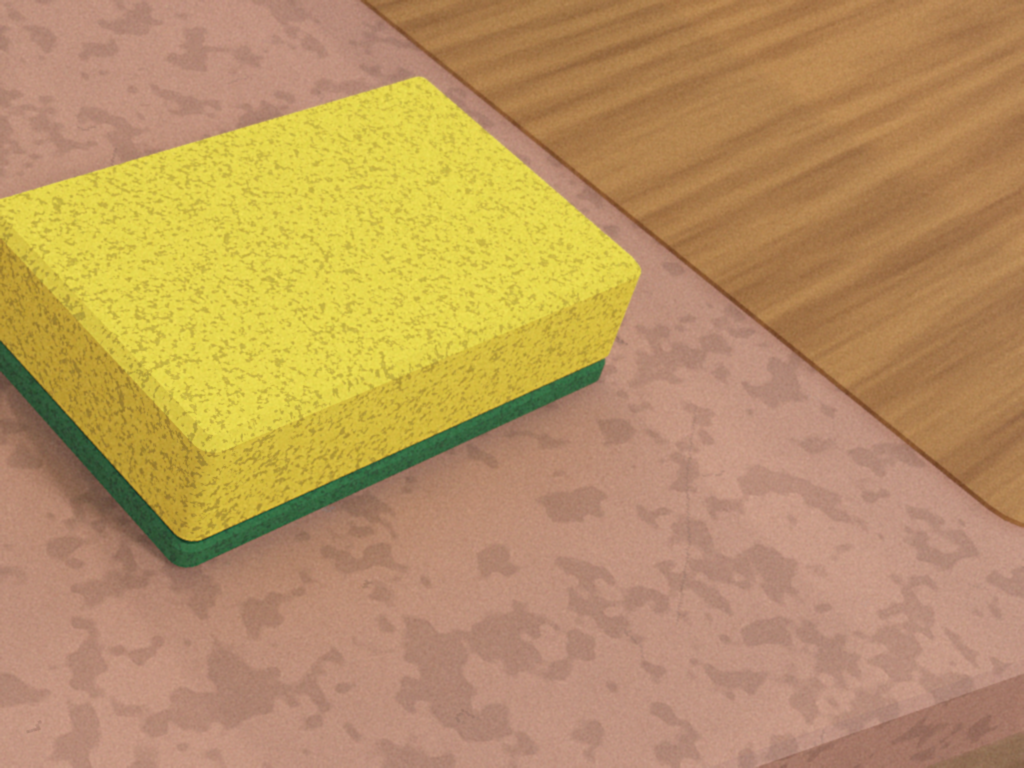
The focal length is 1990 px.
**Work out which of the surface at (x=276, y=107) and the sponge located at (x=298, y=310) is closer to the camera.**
sponge located at (x=298, y=310)

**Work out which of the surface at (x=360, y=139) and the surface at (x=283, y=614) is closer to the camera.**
surface at (x=283, y=614)

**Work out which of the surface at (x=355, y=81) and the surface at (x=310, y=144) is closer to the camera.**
surface at (x=310, y=144)

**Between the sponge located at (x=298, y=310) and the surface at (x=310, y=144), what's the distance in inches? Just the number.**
2.0

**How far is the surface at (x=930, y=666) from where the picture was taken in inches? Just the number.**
14.8

